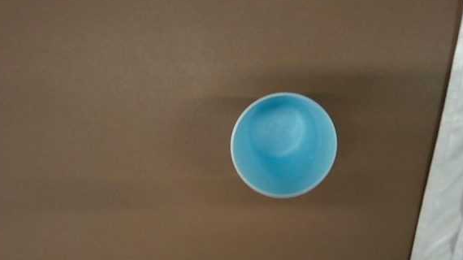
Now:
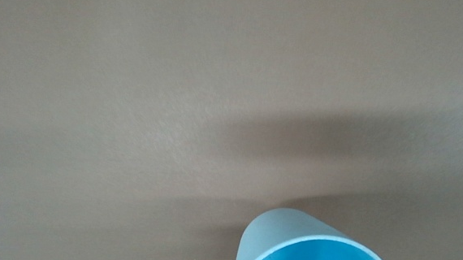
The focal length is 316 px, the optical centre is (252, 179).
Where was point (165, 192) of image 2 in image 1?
[163, 58]
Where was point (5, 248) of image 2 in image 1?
[28, 110]
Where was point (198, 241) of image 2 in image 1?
[192, 102]
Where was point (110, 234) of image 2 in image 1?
[118, 97]
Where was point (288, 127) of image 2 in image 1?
out of view
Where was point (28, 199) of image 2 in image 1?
[45, 66]
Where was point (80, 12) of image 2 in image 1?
out of view
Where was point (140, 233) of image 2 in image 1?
[143, 96]
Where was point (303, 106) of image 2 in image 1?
out of view
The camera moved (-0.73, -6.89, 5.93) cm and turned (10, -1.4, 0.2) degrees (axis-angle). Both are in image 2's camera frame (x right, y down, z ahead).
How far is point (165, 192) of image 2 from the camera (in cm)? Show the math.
In image 1: (163, 58)
Lens distortion: small
Corrected for the turn = (163, 58) rotated by (-10, 1.4, -0.2) degrees = (175, 119)
Disparity in y = 119 - 192 = -73 px
Pixels from centre = 119 - 179 = -60 px
Depth = (focal length * move down - pixels from centre * move ahead) / disparity = (316 * (-6.89) - (-60) * 5.93) / (-73) = (-2177.24 - (-355.8)) / (-73) = -1821.44 / (-73) = 25.0 cm
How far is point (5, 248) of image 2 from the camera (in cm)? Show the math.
In image 1: (28, 110)
Lens distortion: small
Corrected for the turn = (28, 110) rotated by (-10, 1.4, -0.2) degrees = (44, 168)
Disparity in y = 168 - 248 = -80 px
Pixels from centre = 168 - 179 = -11 px
Depth = (focal length * move down - pixels from centre * move ahead) / disparity = (316 * (-6.89) - (-11) * 5.93) / (-80) = (-2177.24 - (-65.23)) / (-80) = -2112.01 / (-80) = 26.4 cm
